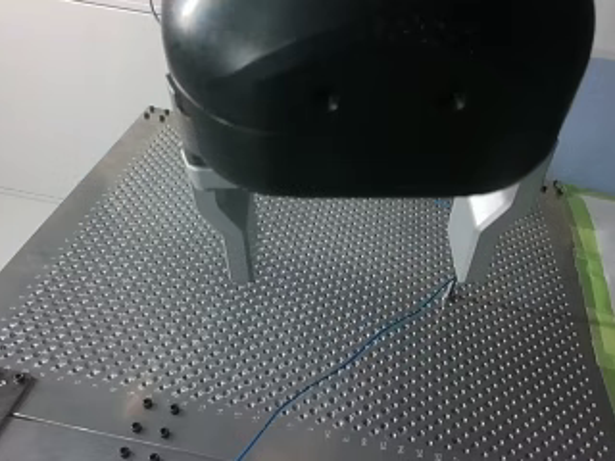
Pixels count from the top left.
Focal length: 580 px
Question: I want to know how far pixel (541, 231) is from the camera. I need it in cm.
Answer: Somewhere near 98.5 cm.

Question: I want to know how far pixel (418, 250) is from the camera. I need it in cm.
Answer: Somewhere near 90.3 cm.

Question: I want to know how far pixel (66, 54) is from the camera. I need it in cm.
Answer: Somewhere near 164.5 cm.

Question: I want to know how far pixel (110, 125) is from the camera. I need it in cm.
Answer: Somewhere near 176.0 cm.

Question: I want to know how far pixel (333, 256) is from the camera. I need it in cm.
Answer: Somewhere near 86.7 cm.

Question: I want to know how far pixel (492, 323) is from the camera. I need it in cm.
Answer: Somewhere near 79.2 cm.

